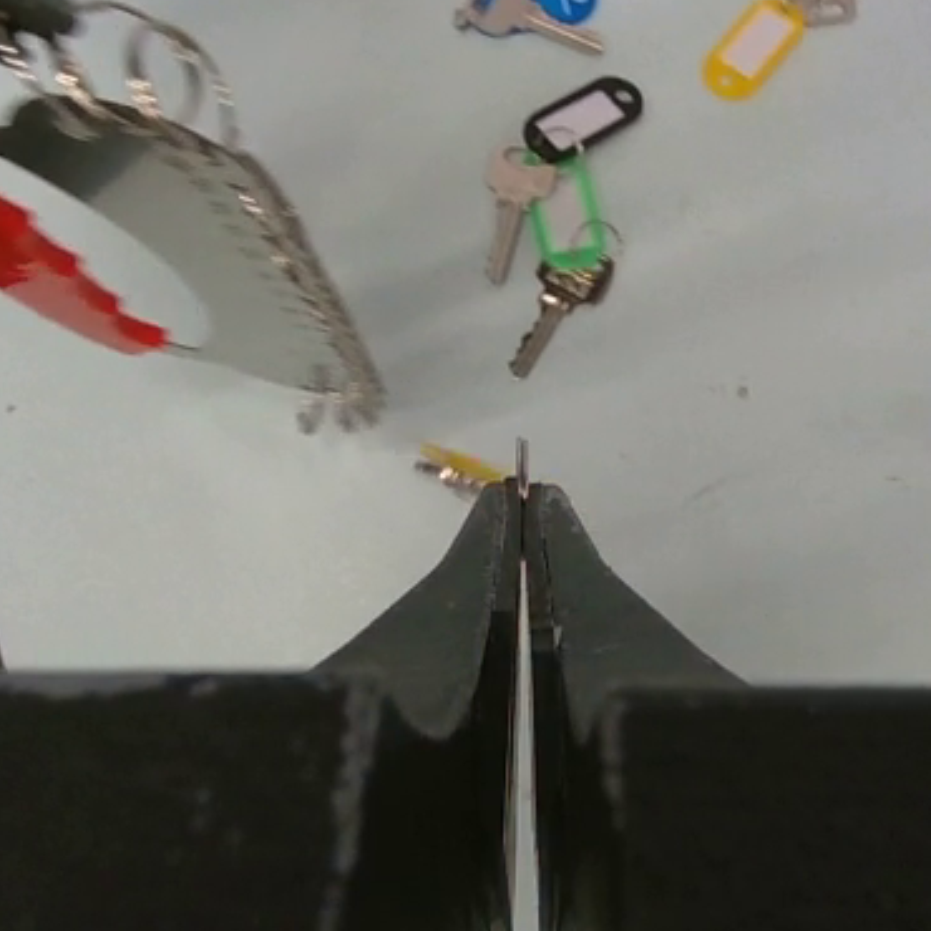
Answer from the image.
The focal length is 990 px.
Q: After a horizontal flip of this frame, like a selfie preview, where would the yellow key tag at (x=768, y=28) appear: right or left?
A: Left.
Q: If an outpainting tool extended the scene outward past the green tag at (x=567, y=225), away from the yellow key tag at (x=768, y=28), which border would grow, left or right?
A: Left.
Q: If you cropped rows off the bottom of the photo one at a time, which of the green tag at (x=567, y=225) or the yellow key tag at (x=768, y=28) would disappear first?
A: The green tag.
